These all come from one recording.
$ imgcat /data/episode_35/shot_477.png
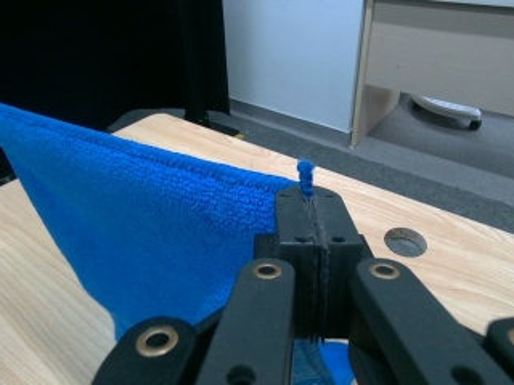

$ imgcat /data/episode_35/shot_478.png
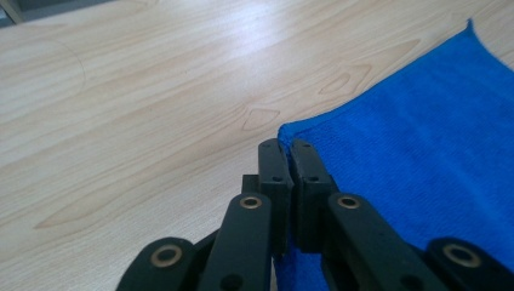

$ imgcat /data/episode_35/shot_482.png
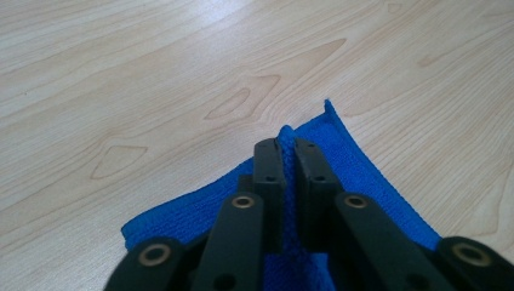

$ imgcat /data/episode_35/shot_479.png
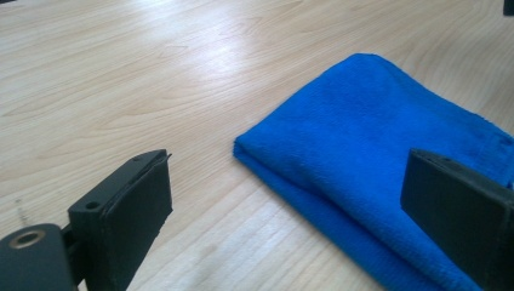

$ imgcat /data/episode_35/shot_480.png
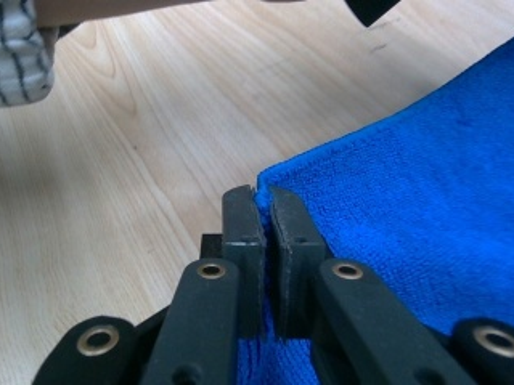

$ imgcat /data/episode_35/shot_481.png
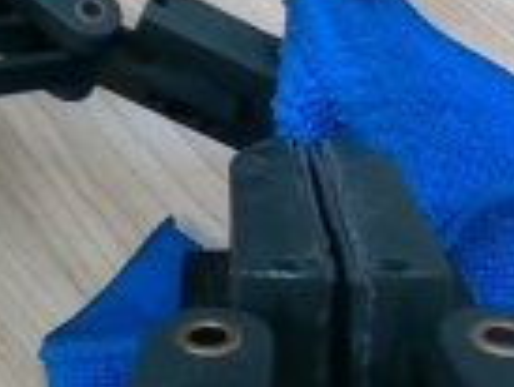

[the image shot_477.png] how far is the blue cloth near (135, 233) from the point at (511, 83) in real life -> 1.427 meters.
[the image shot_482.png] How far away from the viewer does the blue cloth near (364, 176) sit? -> 0.152 meters.
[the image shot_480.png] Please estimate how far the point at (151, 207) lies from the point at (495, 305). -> 0.149 meters.
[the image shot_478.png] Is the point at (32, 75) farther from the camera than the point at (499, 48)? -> Nope.
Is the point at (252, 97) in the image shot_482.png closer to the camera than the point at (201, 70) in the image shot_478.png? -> Yep.
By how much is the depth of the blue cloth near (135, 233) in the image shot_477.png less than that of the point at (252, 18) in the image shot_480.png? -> 0.094 meters.
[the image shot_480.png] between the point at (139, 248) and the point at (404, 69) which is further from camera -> The point at (404, 69).
